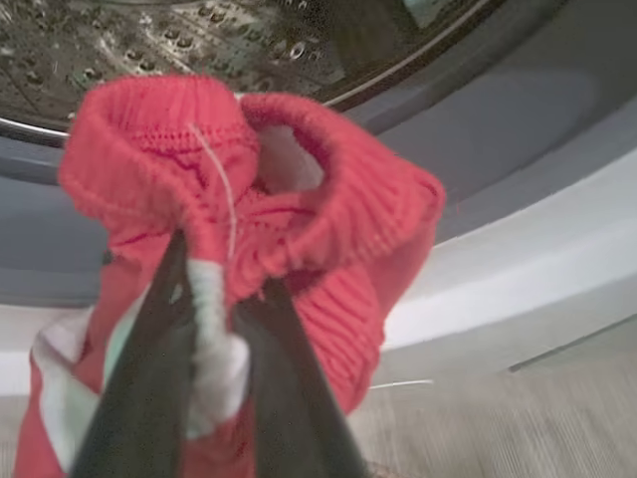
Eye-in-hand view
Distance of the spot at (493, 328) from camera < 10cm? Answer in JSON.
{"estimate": false}

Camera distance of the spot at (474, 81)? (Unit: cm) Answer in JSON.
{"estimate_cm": 21.3}

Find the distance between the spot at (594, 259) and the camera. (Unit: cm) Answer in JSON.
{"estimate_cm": 24.1}

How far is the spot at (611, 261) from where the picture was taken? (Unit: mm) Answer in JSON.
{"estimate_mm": 241}

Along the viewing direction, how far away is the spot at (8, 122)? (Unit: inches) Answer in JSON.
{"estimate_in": 8.6}

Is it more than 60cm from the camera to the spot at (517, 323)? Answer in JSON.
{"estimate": false}

